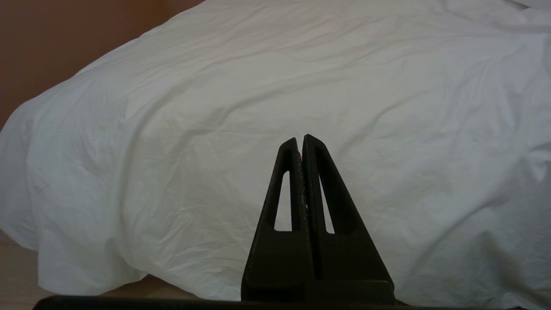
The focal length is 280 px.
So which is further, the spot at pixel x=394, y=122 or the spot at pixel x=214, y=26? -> The spot at pixel x=214, y=26
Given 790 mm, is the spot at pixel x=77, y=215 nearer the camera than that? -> Yes
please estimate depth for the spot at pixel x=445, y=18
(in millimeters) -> 695 mm
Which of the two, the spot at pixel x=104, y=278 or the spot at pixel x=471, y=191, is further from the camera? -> The spot at pixel x=104, y=278
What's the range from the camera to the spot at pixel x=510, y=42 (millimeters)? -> 481 mm
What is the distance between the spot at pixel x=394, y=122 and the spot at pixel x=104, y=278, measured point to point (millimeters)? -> 624 mm
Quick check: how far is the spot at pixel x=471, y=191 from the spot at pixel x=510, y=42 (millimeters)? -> 291 mm
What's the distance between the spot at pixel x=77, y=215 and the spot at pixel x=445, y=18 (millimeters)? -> 923 mm
